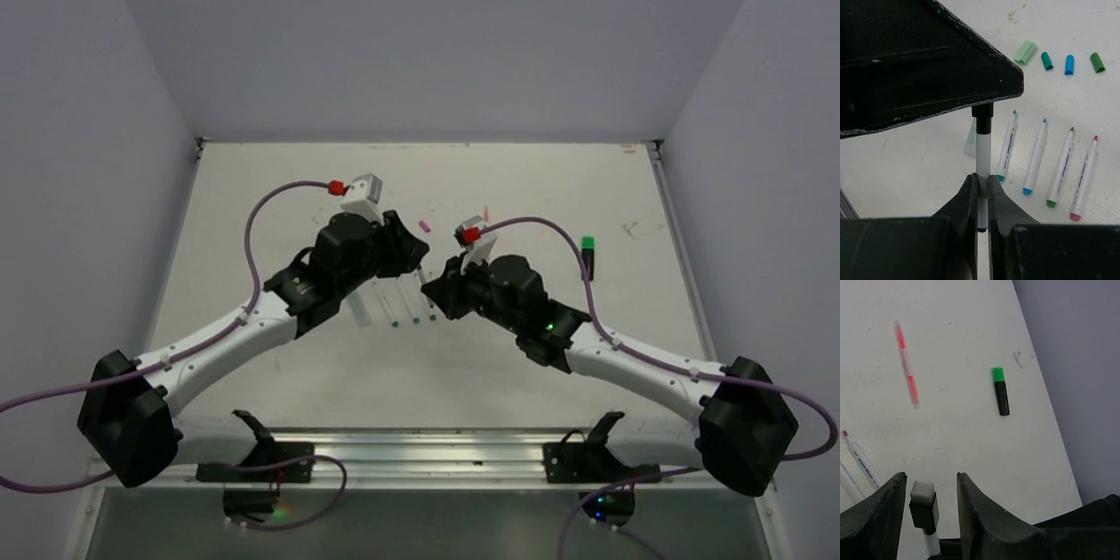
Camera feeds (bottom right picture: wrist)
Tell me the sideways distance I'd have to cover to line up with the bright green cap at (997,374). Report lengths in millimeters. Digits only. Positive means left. -117
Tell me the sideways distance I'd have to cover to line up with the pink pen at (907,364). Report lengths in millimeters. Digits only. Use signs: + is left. 56
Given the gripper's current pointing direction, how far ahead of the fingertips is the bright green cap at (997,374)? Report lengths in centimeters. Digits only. 37.5
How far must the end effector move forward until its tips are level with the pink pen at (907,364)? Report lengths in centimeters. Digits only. 28.4
